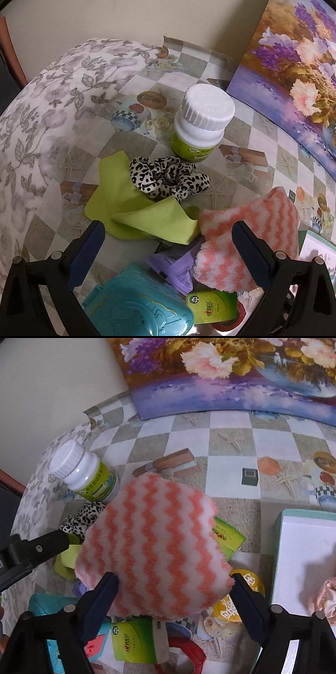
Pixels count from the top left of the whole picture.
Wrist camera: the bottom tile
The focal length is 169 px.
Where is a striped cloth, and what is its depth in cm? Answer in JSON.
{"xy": [153, 549], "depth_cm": 10.4}
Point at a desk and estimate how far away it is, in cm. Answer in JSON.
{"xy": [226, 477], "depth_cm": 19.0}
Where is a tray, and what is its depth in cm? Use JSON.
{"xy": [303, 551], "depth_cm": 13.3}
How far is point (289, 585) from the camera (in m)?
0.129
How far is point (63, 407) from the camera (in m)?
0.342
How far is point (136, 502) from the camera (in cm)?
12.3
